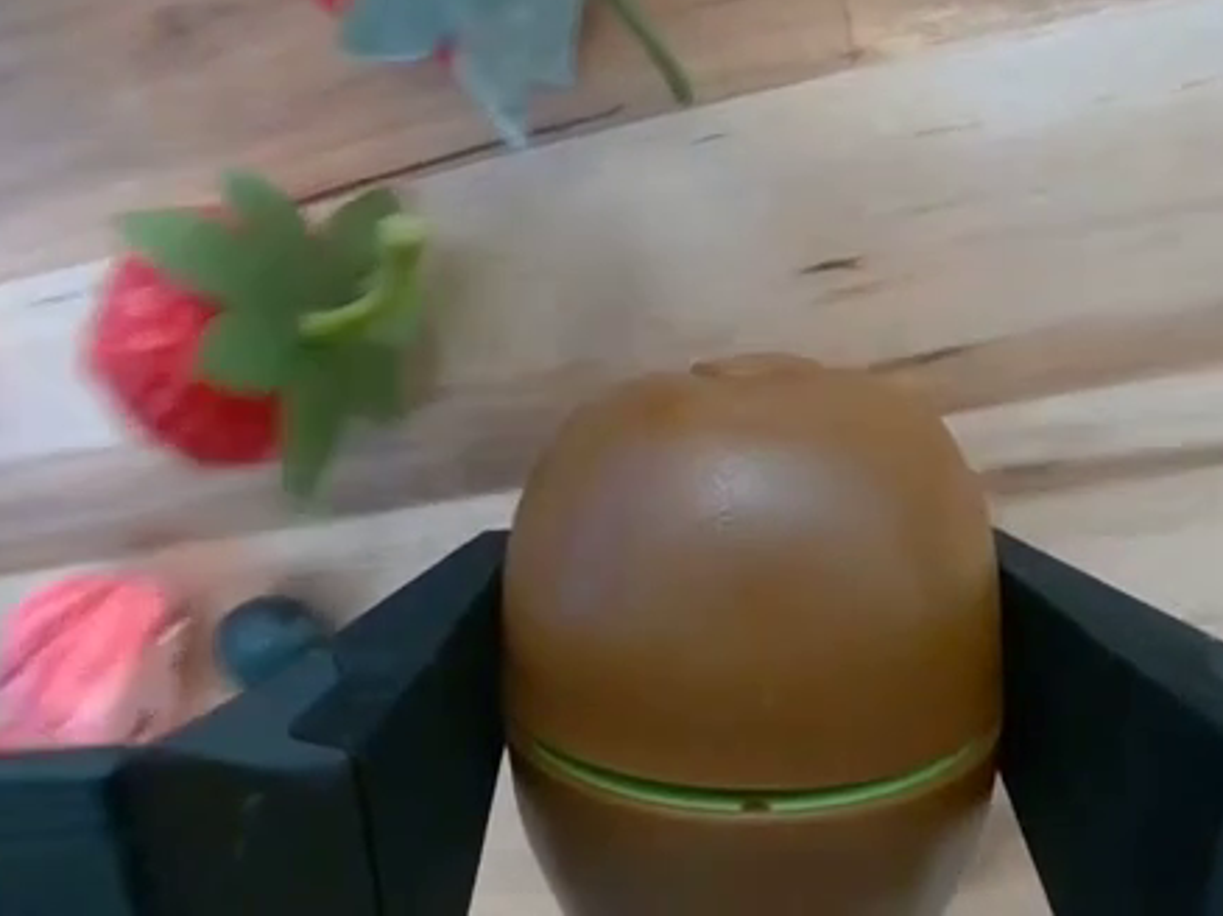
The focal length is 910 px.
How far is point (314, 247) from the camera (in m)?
0.107
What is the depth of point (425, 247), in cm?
12.0
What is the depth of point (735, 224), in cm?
11.6
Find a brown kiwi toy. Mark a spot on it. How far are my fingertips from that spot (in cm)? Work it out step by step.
Where the fingertips would meet: pixel (749, 568), depth: about 10.9 cm
Brown kiwi toy: pixel (749, 621), depth: about 7.8 cm
Ahead = object depth - fingertip depth = 7.8 - 10.9 = -3.1 cm
Right of the fingertips: about -0.3 cm
Down from the fingertips: about -0.1 cm
Total distance = sqrt(ahead^2 + right^2 + down^2) = sqrt((-3.1)^2 + (-0.3)^2 + (-0.1)^2) = 3.1 cm
